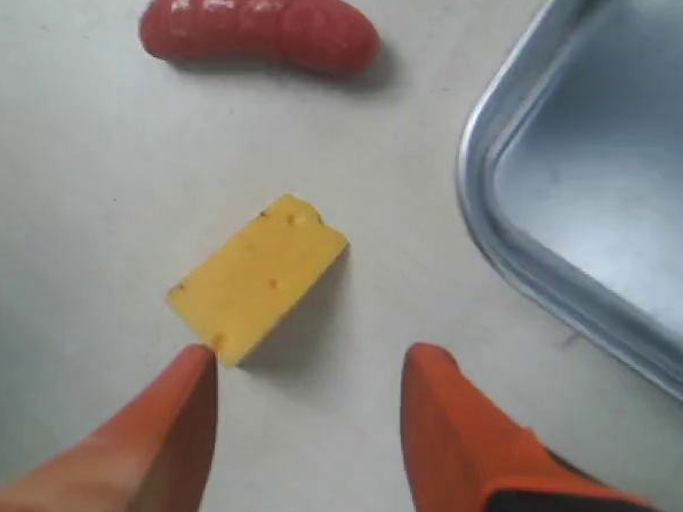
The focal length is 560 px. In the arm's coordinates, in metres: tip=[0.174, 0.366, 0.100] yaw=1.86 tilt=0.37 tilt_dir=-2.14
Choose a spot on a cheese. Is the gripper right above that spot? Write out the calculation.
Cheese: pixel (258, 278)
Where the gripper would land: (377, 295)
Gap right in the picture ≈ -0.040 m
Gap up in the picture ≈ 0.009 m
Picture right, in the arm's axes = (cos(yaw), sin(yaw)) = (cos(1.86), sin(1.86)) = (-0.285, 0.958)
Picture up, in the arm's axes = (-sin(yaw), cos(yaw)) = (-0.958, -0.285)
Move = gap right · picture right + gap up · picture up = -0.040 · (-0.285, 0.958) + 0.009 · (-0.958, -0.285) = (0.003, -0.041) m
Target = tip + move = (0.174, 0.366) + (0.003, -0.041) = (0.177, 0.325) m
Length of the move = √(0.003² + (-0.041)²) = 0.041 m
Lined up (within 0.02 m)? 0.041 ≥ 0.02, so no
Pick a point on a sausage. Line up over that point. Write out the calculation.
Sausage: pixel (262, 31)
Where the gripper would land: (377, 295)
Gap right in the picture ≈ -0.043 m
Gap up in the picture ≈ 0.100 m
Picture right, in the arm's axes = (cos(yaw), sin(yaw)) = (cos(1.86), sin(1.86)) = (-0.285, 0.958)
Picture up, in the arm's axes = (-sin(yaw), cos(yaw)) = (-0.958, -0.285)
Move = gap right · picture right + gap up · picture up = -0.043 · (-0.285, 0.958) + 0.100 · (-0.958, -0.285) = (-0.084, -0.070) m
Target = tip + move = (0.174, 0.366) + (-0.084, -0.070) = (0.090, 0.296) m
Length of the move = √((-0.084)² + (-0.070)²) = 0.109 m
Lined up already (within 0.02 m)? 0.109 ≥ 0.02, so no
